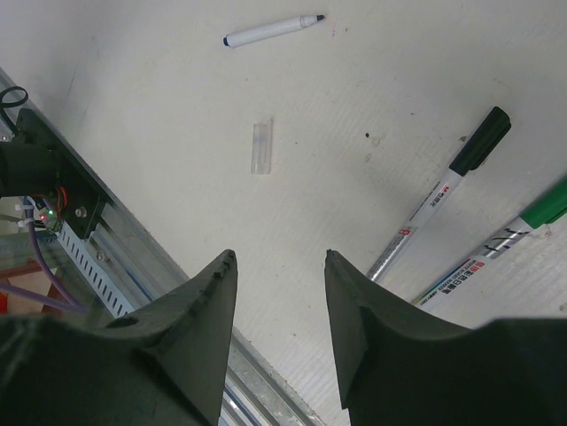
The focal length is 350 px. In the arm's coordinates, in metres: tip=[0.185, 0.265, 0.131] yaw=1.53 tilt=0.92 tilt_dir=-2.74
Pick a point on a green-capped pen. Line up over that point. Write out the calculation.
Green-capped pen: at (506, 244)
Going straight down, the gripper lands at: (360, 229)
Offset right in the image ≈ 0.089 m
Offset up in the image ≈ -0.002 m
Image right, in the arm's axes = (cos(yaw), sin(yaw)) = (cos(1.53), sin(1.53)) = (0.041, 0.999)
Image up, in the arm's axes = (-sin(yaw), cos(yaw)) = (-0.999, 0.041)
Move = offset right × image right + offset up × image up = 0.089 × (0.041, 0.999) + (-0.002) × (-0.999, 0.041) = (0.006, 0.089) m
New position = tip + move = (0.185, 0.265) + (0.006, 0.089) = (0.191, 0.354) m
Distance to move = √(0.006² + 0.089²) = 0.089 m
Lined up already (within 0.02 m)? 0.089 ≥ 0.02, so no
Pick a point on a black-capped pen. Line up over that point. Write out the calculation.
Black-capped pen: at (440, 200)
Going straight down, the gripper lands at: (360, 229)
Offset right in the image ≈ 0.053 m
Offset up in the image ≈ 0.022 m
Image right, in the arm's axes = (cos(yaw), sin(yaw)) = (cos(1.53), sin(1.53)) = (0.041, 0.999)
Image up, in the arm's axes = (-sin(yaw), cos(yaw)) = (-0.999, 0.041)
Move = offset right × image right + offset up × image up = 0.053 × (0.041, 0.999) + 0.022 × (-0.999, 0.041) = (-0.020, 0.054) m
New position = tip + move = (0.185, 0.265) + (-0.020, 0.054) = (0.165, 0.319) m
Distance to move = √((-0.020)² + 0.054²) = 0.058 m
Lined up already (within 0.02 m)? 0.058 ≥ 0.02, so no
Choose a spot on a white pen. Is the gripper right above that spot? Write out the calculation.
White pen: at (271, 29)
Going straight down, the gripper lands at: (360, 229)
Offset right in the image ≈ -0.070 m
Offset up in the image ≈ 0.150 m
Image right, in the arm's axes = (cos(yaw), sin(yaw)) = (cos(1.53), sin(1.53)) = (0.041, 0.999)
Image up, in the arm's axes = (-sin(yaw), cos(yaw)) = (-0.999, 0.041)
Move = offset right × image right + offset up × image up = -0.070 × (0.041, 0.999) + 0.150 × (-0.999, 0.041) = (-0.153, -0.064) m
New position = tip + move = (0.185, 0.265) + (-0.153, -0.064) = (0.032, 0.201) m
Distance to move = √((-0.153)² + (-0.064)²) = 0.166 m
Lined up (within 0.02 m)? 0.166 ≥ 0.02, so no
